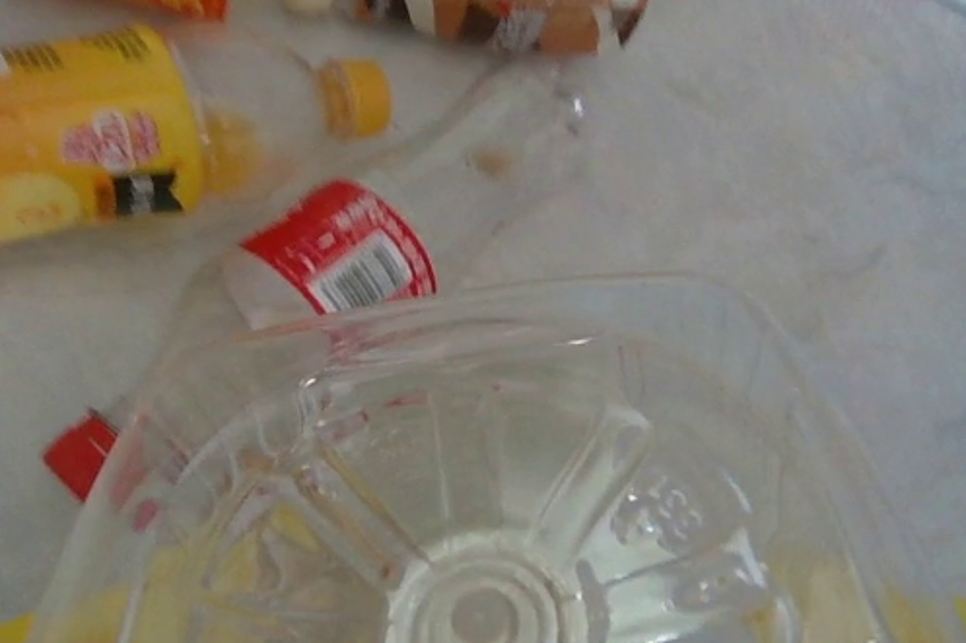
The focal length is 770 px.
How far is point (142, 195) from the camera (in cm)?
23.7
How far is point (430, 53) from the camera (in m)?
0.36
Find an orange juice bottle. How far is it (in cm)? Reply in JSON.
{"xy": [39, 138], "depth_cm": 21.3}
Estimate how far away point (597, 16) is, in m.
0.35
